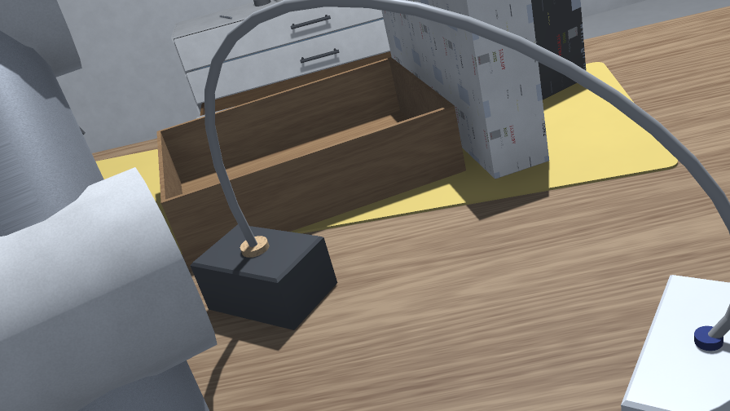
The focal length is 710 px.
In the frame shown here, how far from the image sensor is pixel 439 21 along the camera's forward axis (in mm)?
329

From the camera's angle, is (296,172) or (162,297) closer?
(162,297)

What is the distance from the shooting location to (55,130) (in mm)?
290

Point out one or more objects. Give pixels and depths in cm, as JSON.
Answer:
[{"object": "bin", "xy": [315, 172], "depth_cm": 62.0}]

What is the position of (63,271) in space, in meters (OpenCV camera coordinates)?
(-0.109, 0.024, 0.257)

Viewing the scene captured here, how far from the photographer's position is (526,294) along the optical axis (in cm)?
49.1

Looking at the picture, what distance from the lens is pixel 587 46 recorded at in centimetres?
87.5

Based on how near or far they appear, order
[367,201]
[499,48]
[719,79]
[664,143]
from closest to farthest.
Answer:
[664,143]
[499,48]
[367,201]
[719,79]

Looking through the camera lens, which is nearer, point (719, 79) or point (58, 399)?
point (58, 399)

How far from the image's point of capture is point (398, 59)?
0.84 meters

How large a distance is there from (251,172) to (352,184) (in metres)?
0.09

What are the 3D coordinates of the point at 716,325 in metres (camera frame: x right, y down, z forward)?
(0.179, 0.061, 0.362)

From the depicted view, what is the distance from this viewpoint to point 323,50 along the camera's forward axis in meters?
2.29

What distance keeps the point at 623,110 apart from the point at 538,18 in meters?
0.43

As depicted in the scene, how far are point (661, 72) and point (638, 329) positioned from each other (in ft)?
1.35

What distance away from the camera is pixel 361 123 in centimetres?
81.0

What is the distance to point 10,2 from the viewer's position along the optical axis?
288 mm

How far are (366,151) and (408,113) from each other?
0.17 m
